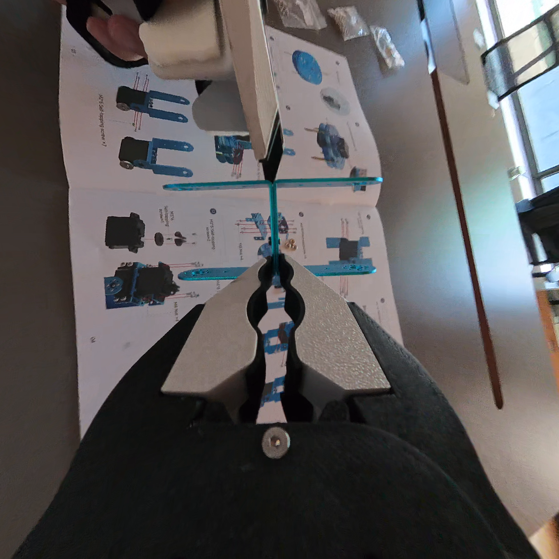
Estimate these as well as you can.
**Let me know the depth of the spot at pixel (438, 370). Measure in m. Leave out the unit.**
0.276

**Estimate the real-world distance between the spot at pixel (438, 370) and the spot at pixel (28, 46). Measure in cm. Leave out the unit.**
46.6

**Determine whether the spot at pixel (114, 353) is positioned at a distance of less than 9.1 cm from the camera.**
no

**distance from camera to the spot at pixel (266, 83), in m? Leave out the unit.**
0.108

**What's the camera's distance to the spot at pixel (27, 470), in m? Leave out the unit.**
0.132

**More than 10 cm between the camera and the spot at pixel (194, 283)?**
yes

